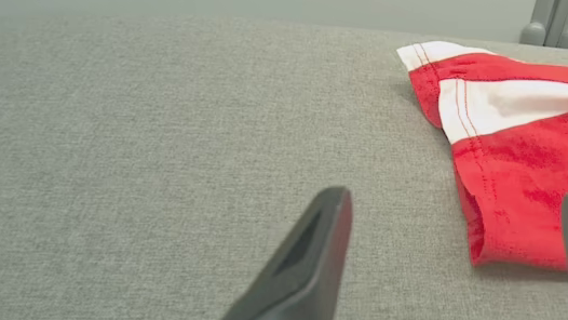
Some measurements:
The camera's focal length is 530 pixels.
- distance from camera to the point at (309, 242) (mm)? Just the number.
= 93
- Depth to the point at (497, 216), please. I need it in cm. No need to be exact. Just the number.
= 24
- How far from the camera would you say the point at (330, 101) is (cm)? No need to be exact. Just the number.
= 36
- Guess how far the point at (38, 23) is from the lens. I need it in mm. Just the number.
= 472
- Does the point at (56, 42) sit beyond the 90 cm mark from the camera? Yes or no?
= no
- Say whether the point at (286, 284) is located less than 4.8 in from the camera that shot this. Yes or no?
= yes
